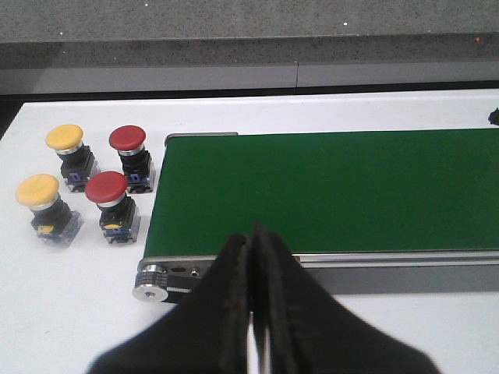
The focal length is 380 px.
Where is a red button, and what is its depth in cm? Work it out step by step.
Pixel: (106, 186)
Edges: (86, 187), (126, 187)
Size in the image = 126 − 86 = 40 px
Physical size ≈ 3.8 cm
Distance from the camera = focal length × physical size / size in the image = 380 × 3.8 / 40 = 36.1 cm
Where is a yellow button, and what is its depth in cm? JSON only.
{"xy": [39, 188], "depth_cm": 36.1}
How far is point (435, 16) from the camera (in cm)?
54.0
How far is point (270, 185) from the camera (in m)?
0.364
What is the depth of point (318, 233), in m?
0.325
